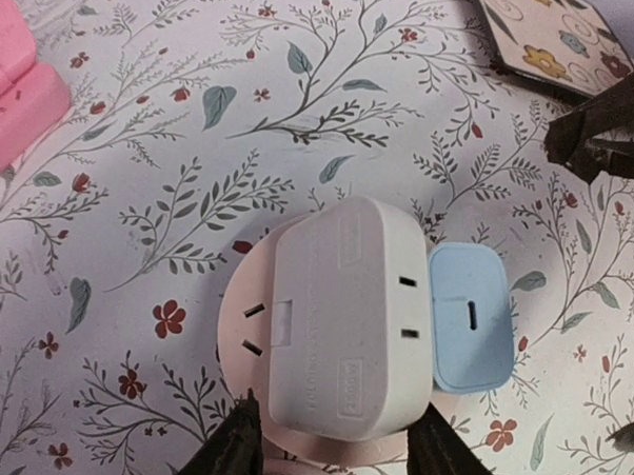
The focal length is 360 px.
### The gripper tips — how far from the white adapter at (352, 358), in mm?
The separation between the fingertips and the white adapter at (352, 358) measures 29 millimetres.

